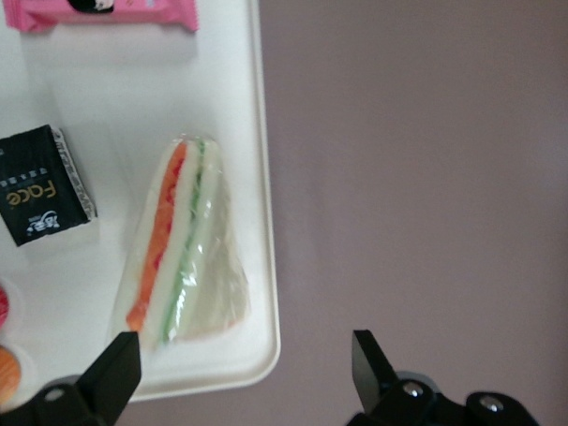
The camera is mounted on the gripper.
1. Determine if the pink snack packet is positioned left of the end effector. True or false?
True.
2. Is the tray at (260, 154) less than 7.2 cm from the gripper's fingertips? True or false?
False.
3. I want to know how far the small black box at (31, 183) is from the camera.
About 24.3 cm.
4. What is the Euclidean distance from the gripper fingertips to the sandwich?
About 8.4 cm.
5. what in-plane offset gets the end effector aligned with the small black box in the wrist cam view
Left 15.4 cm, then up 6.0 cm.
6. For the gripper to line up with the pink snack packet, what vertical move in the gripper's frame is needed?
Up 17.4 cm.
7. How far forward, along the gripper's axis, is the pink snack packet from the tips of the jaws?
About 9.4 cm.
